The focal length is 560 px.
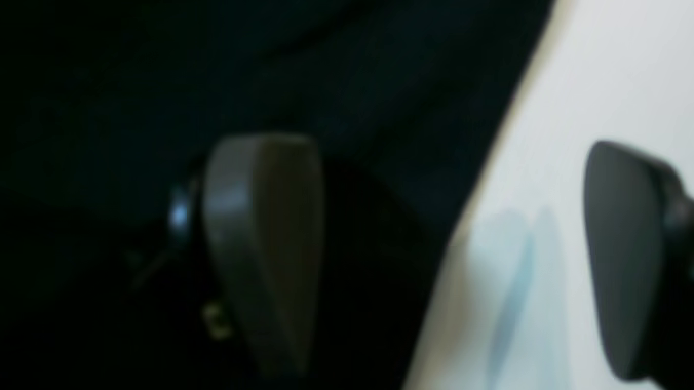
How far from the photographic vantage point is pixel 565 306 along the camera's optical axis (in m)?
0.12

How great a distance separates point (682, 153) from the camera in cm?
11.9

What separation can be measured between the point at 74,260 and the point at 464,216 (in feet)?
0.25

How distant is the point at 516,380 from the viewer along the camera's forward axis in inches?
4.62

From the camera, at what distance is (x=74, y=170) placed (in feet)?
0.39

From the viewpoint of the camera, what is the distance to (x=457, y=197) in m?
0.12

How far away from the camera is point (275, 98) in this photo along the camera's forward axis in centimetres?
11.9

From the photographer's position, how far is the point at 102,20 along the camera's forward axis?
0.12 metres

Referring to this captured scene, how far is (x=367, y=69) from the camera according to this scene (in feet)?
0.39

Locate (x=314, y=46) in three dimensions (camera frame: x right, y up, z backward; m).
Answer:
(-0.006, 0.030, -0.119)

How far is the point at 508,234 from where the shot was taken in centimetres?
11.8

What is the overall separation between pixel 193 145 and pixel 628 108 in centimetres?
9.3

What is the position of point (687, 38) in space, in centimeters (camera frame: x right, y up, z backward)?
(7.8, 3.6, -11.9)

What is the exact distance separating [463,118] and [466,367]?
54mm

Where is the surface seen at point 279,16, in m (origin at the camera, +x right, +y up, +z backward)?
(-0.013, 0.036, -0.120)

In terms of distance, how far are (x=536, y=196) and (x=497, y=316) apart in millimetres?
28

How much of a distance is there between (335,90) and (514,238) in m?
0.05
